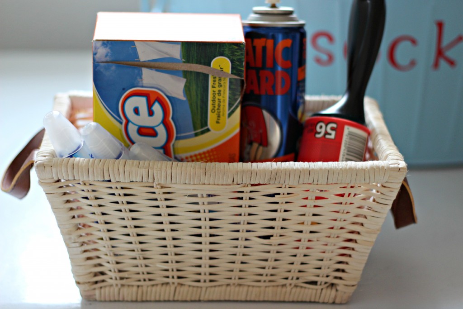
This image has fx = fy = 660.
would the blue and yellow box at [171, 81] be more than 7 centimetres across
Answer yes or no.
Answer:
Yes.
Give me the depth of the blue and yellow box at [171, 81]. I need it in centimetres. Digits only.
Answer:
49.4
Estimate the distance from the camera to the woven basket at [221, 220]. I need it in centimetres. Digits only.
Answer:
49.8
